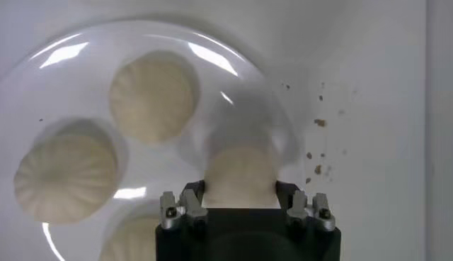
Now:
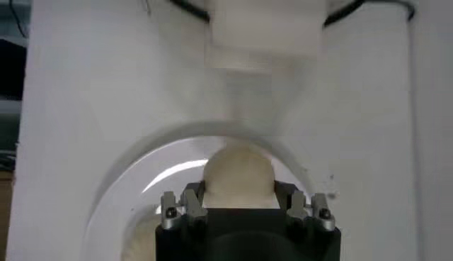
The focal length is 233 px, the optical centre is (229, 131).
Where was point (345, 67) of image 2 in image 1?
out of view
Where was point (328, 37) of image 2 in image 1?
out of view
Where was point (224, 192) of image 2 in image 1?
moved
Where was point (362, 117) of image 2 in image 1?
[367, 25]
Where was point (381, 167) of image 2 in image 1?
[389, 90]
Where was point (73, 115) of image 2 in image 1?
out of view
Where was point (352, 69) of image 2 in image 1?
out of view
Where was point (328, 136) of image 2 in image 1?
[321, 46]
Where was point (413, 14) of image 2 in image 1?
out of view
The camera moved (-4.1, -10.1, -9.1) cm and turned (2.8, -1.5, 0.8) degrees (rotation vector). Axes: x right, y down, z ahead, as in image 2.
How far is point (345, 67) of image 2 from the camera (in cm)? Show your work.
Same point in image 1: out of view, so can't triangulate
Depth by eye ~ 39.0 cm
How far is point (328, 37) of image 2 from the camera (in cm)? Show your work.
Same point in image 1: out of view, so can't triangulate
Depth by eye ~ 39.0 cm
